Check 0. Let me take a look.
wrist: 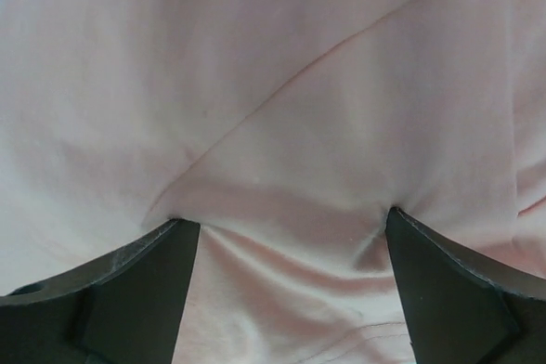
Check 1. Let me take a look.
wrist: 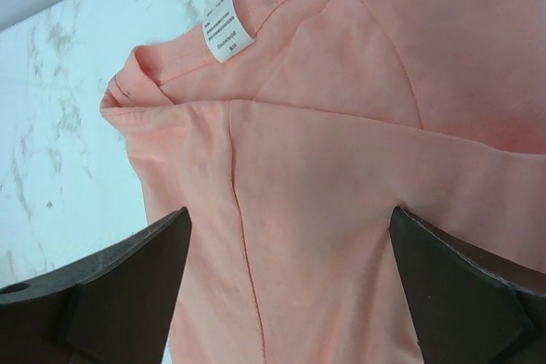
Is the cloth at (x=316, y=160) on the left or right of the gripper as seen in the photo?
right
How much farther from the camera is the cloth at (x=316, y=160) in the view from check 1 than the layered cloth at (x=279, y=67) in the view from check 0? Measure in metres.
0.044 m
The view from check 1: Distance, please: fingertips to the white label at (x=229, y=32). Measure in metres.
0.103 m
